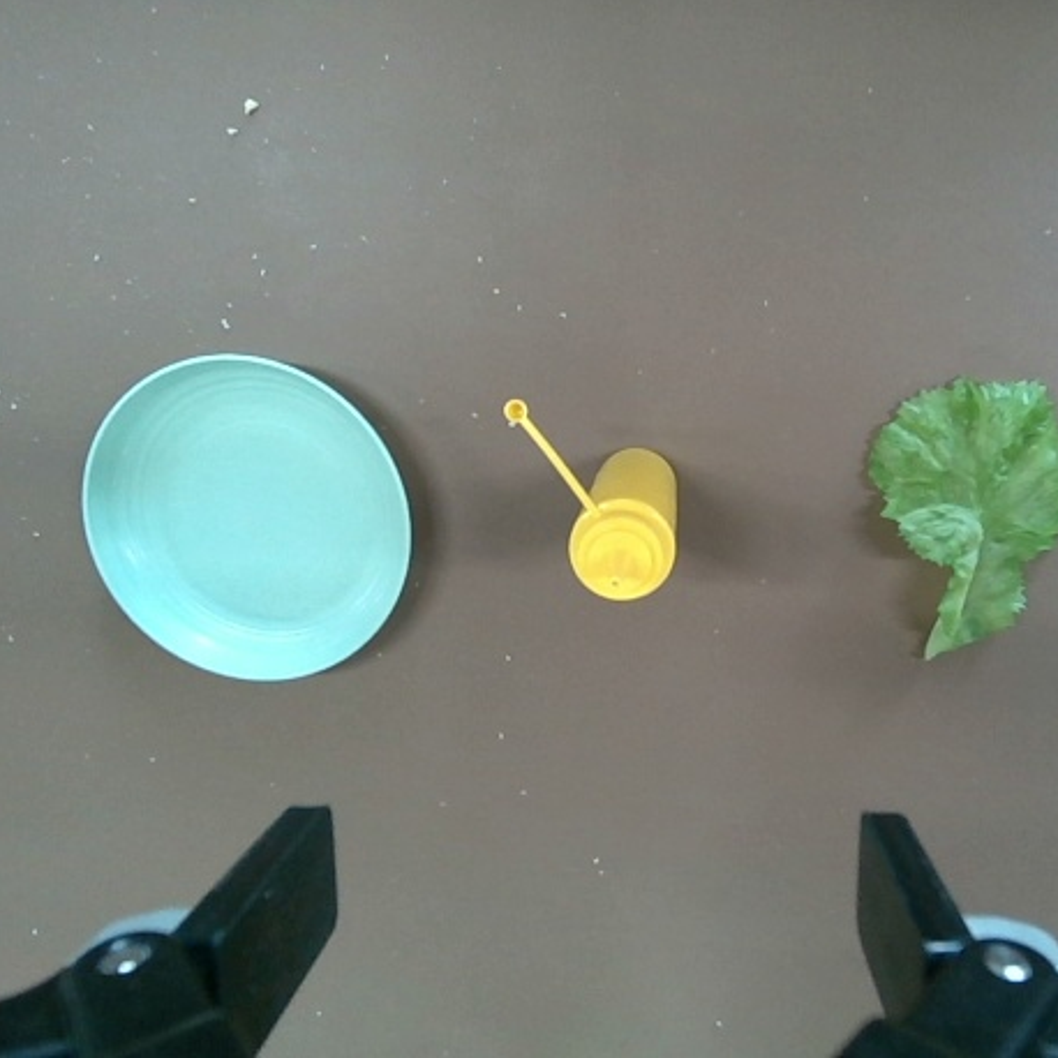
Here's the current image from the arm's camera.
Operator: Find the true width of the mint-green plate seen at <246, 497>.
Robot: About 19.7 cm across.
